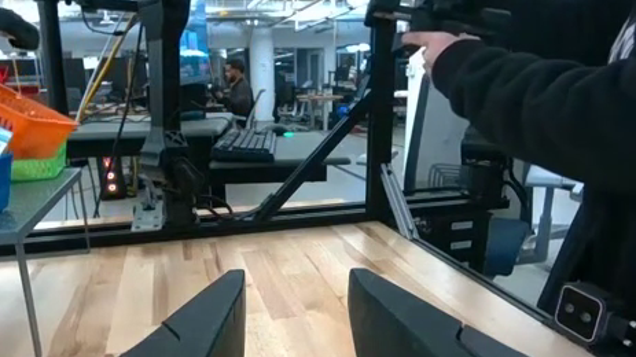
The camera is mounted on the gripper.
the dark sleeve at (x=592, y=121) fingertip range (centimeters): 39
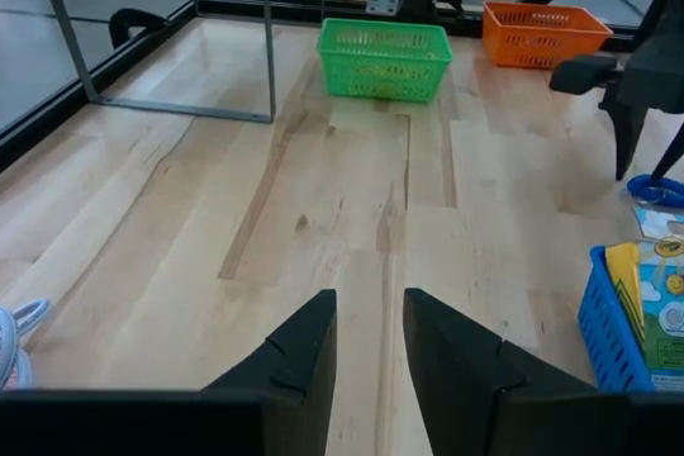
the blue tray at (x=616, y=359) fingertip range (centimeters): 18
